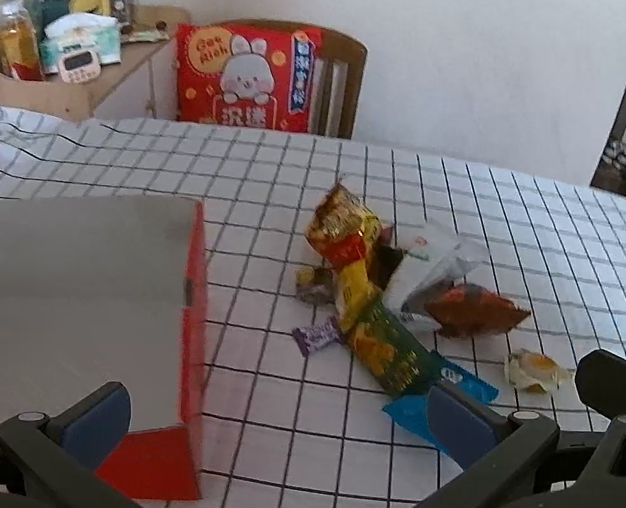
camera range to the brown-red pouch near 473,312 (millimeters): 376
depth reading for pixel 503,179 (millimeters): 665
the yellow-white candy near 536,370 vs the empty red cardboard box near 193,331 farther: yellow-white candy
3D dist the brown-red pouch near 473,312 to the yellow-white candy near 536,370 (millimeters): 77
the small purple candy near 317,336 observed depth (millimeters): 404
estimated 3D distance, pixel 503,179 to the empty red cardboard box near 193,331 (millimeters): 543
